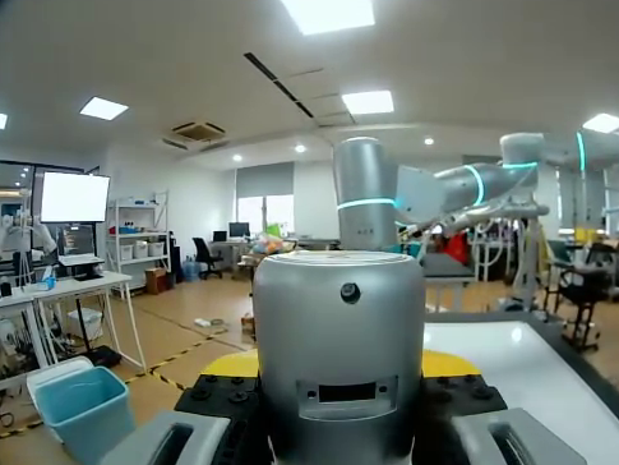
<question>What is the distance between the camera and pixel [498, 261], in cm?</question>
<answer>382.3 cm</answer>
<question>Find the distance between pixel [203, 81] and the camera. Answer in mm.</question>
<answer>2388 mm</answer>
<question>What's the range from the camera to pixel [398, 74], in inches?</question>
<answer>93.6 in</answer>
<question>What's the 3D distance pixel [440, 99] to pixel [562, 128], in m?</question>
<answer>2.330 m</answer>
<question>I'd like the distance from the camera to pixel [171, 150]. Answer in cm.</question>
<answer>451.3 cm</answer>
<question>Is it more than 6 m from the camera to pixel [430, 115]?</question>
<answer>no</answer>
